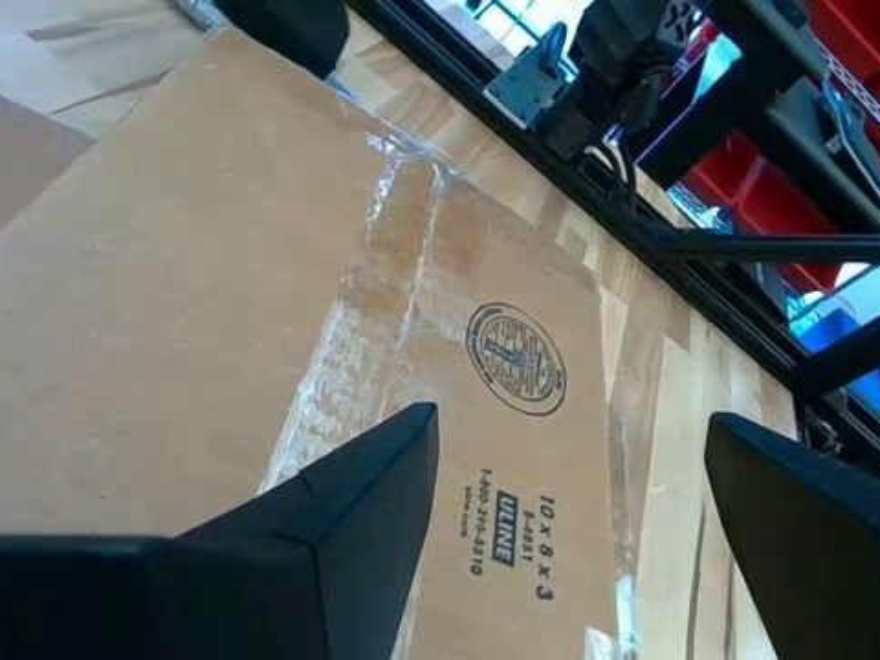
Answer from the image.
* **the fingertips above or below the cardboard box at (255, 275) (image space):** Below.
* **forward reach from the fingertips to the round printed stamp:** 14.3 centimeters.
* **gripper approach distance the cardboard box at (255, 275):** 8.9 centimeters.
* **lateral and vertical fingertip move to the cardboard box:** 9.5 centimeters left, 0.8 centimeters up.
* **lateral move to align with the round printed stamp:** 0.9 centimeters left.
